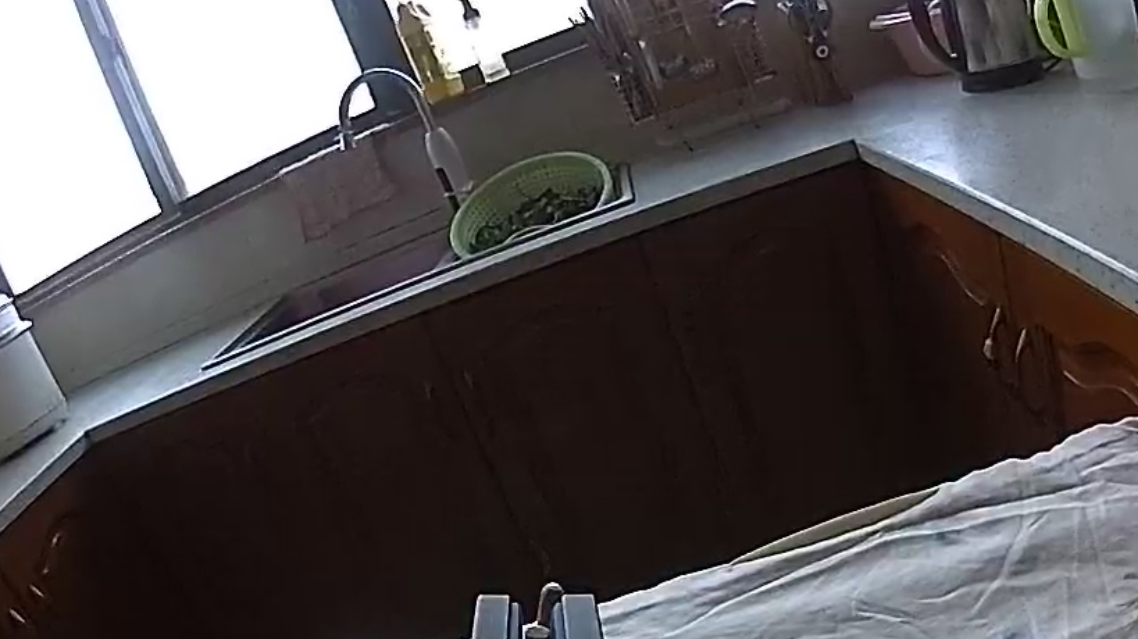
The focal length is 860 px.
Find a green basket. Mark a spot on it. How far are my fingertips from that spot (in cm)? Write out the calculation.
Where the fingertips would meet: pixel (531, 635), depth: about 12.9 cm
Green basket: pixel (578, 175), depth: about 150.7 cm
Forward = object depth - fingertip depth = 150.7 - 12.9 = 137.8 cm
Right of the fingertips: about 9.7 cm
Down from the fingertips: about -44.0 cm
Straight-line distance = sqrt(forward^2 + right^2 + down^2) = sqrt(137.8^2 + 9.7^2 + (-44.0)^2) = 145.0 cm
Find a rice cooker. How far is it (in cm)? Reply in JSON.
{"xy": [0, 395], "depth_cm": 147.6}
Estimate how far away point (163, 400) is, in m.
1.388
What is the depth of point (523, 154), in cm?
168.1
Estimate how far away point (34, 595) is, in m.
1.193
